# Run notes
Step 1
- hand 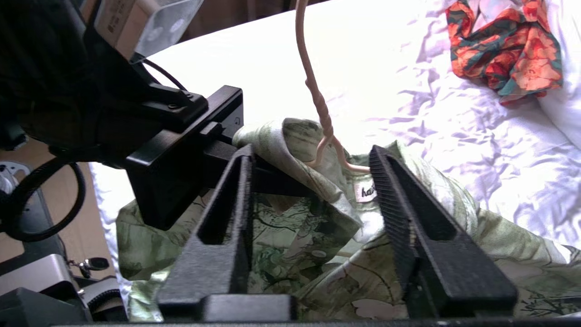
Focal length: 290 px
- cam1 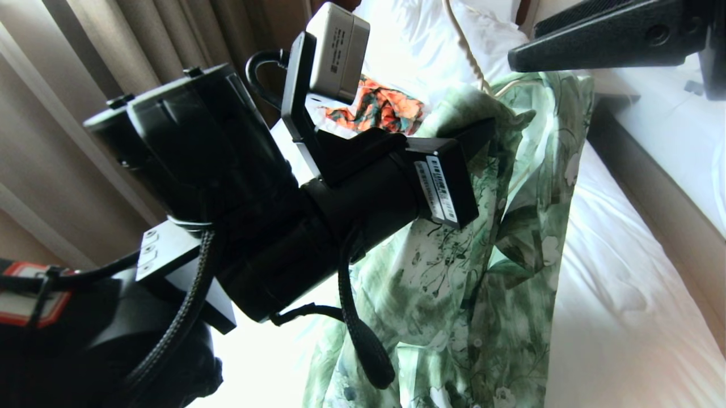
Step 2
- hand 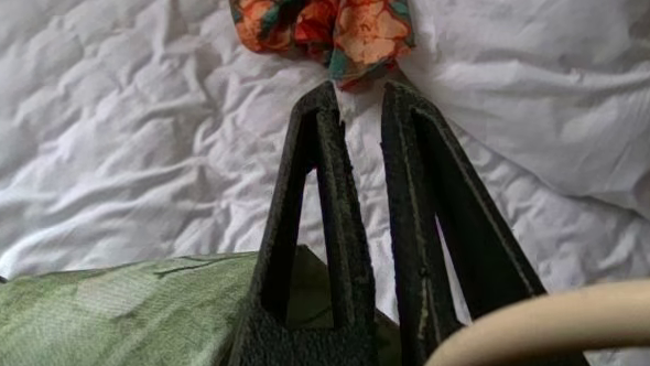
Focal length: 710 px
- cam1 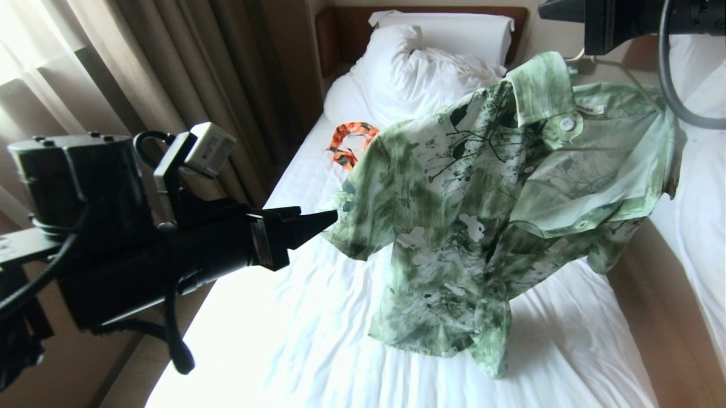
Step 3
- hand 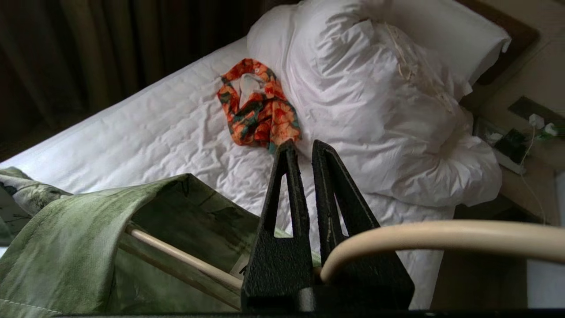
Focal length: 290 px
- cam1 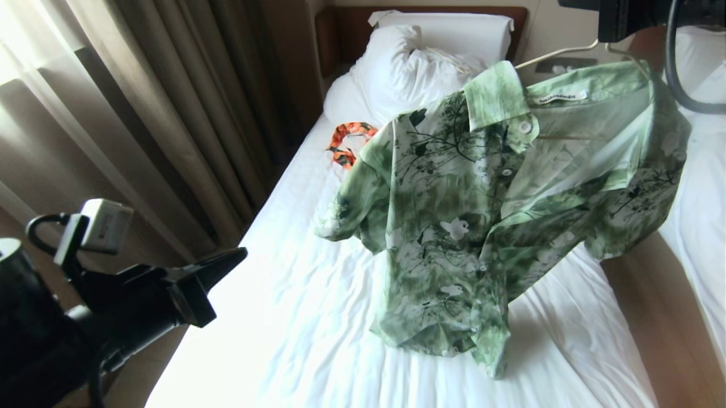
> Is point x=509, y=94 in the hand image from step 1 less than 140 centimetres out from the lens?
yes
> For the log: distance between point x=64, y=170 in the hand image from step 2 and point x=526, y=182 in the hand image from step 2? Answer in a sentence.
The actual distance between point x=64, y=170 in the hand image from step 2 and point x=526, y=182 in the hand image from step 2 is close to 59.6 centimetres.
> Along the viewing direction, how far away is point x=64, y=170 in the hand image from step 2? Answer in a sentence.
The estimated depth of point x=64, y=170 in the hand image from step 2 from the camera is 80.0 centimetres.
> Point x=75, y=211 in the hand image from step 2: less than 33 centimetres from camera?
no
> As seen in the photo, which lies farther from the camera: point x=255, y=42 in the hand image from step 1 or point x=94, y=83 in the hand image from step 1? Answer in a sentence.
Checking point x=255, y=42 in the hand image from step 1 against point x=94, y=83 in the hand image from step 1, the farther from the camera turns out to be point x=255, y=42 in the hand image from step 1.
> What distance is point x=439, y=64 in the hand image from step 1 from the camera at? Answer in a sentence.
The depth of point x=439, y=64 in the hand image from step 1 is 79.3 centimetres.
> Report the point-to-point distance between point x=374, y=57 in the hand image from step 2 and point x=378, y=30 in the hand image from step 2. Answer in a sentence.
The distance separating point x=374, y=57 in the hand image from step 2 and point x=378, y=30 in the hand image from step 2 is roughly 3.9 centimetres.
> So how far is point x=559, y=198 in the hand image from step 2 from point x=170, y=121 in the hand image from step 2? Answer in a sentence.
A string stretched from point x=559, y=198 in the hand image from step 2 to point x=170, y=121 in the hand image from step 2 would measure 52.8 centimetres.
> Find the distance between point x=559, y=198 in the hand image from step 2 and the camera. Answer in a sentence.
Point x=559, y=198 in the hand image from step 2 lies at roughly 97.3 centimetres from the camera.
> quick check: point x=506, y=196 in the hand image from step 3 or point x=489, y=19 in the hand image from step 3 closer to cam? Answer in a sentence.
Between point x=506, y=196 in the hand image from step 3 and point x=489, y=19 in the hand image from step 3, the lens is nearest to point x=489, y=19 in the hand image from step 3.
